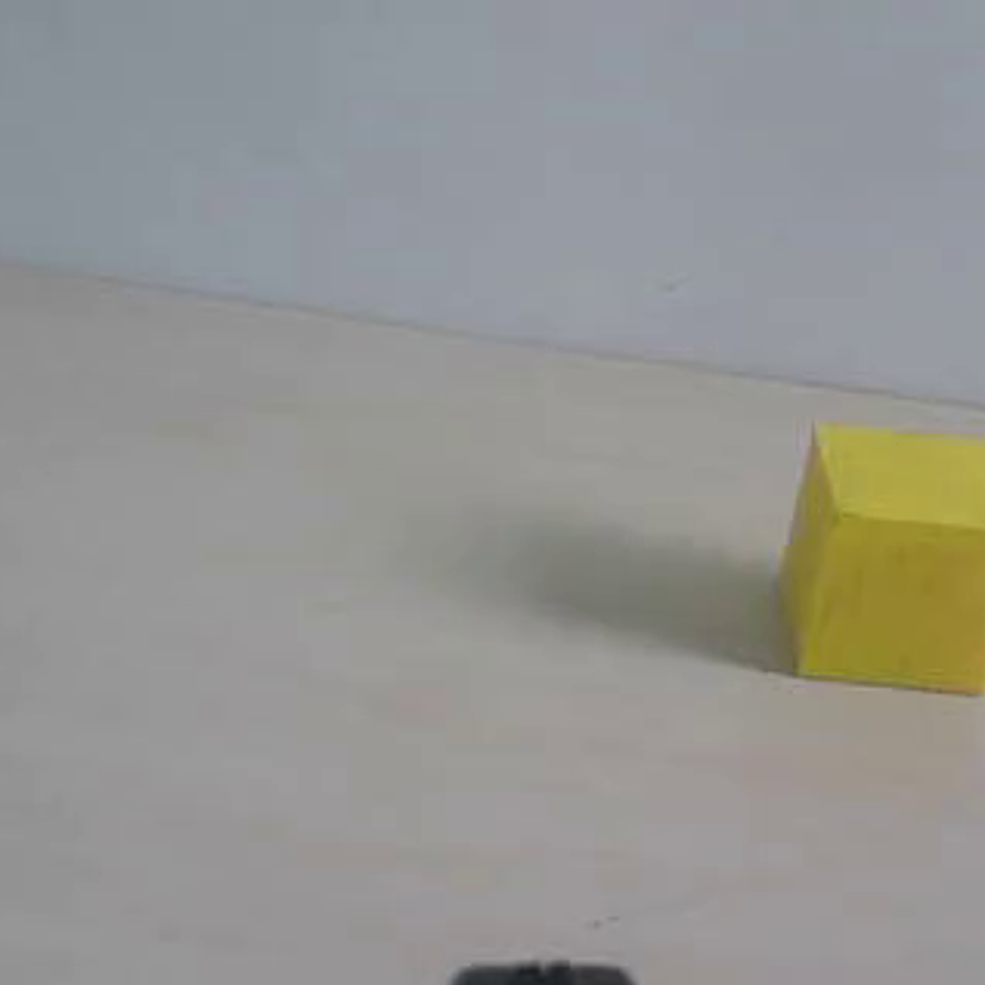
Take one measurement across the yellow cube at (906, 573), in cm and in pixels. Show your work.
Real size ≈ 8.0 cm
Opposite edges: (896, 685), (920, 435)
Apparent size = √((920 − 896)² + (685 − 435)²) = 251 px
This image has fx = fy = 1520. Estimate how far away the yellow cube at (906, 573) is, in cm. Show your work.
Depth = focal length × real size ÷ apparent size = 1520 × 8.0 ÷ 251 = 48.4 cm
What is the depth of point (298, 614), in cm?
48.6
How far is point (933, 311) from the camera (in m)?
0.64
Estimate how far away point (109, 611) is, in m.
0.48
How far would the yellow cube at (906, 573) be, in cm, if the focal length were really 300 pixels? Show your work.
Depth = focal length × real size ÷ apparent size = 300 × 8.0 ÷ 251 = 9.6 cm
